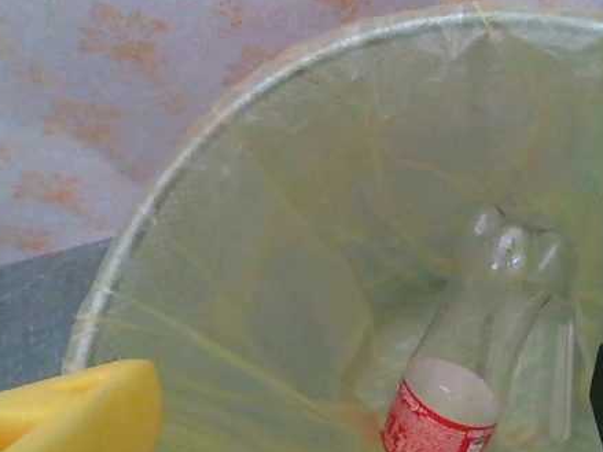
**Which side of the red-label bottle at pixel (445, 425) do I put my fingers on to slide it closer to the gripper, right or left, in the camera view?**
Right

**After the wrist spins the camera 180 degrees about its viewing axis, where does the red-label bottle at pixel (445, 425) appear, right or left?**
Left

